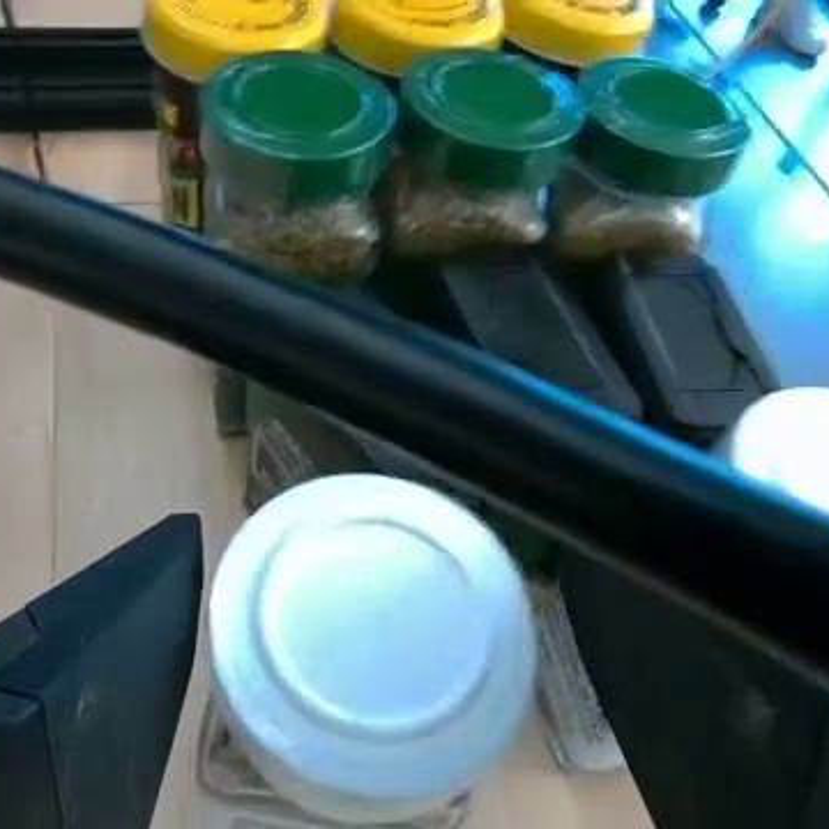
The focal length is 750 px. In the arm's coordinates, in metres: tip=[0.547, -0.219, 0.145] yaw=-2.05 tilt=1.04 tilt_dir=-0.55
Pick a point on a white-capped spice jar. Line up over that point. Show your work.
White-capped spice jar: pixel (369, 634)
Where the gripper would land: (381, 546)
Gap right in the image: about -0.003 m
Gap up in the image: about -0.017 m
Image right, in the arm's axes = (cos(yaw), sin(yaw)) = (cos(-2.05), sin(-2.05)) = (-0.461, -0.887)
Image up, in the arm's axes = (-sin(yaw), cos(yaw)) = (0.887, -0.461)
Move = gap right * image right + gap up * image up = -0.003 * (-0.461, -0.887) + (-0.017) * (0.887, -0.461) = (-0.014, 0.010) m
Goal = tip + move = (0.547, -0.219) + (-0.014, 0.010) = (0.533, -0.209) m
Distance to move = sqrt((-0.014)^2 + 0.010^2) = 0.017 m
Lined up already (within 0.02 m)? 0.017 < 0.02, so yes
